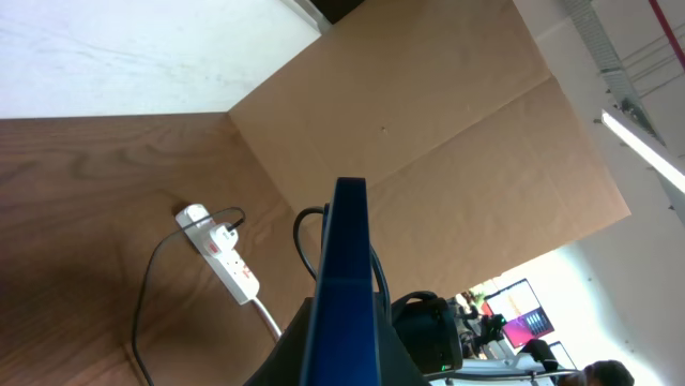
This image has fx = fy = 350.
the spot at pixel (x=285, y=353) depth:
6.3 centimeters.
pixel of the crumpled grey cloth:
Not in view.
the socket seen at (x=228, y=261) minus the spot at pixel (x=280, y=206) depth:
-36.4 centimeters.
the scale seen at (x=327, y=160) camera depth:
Not in view.
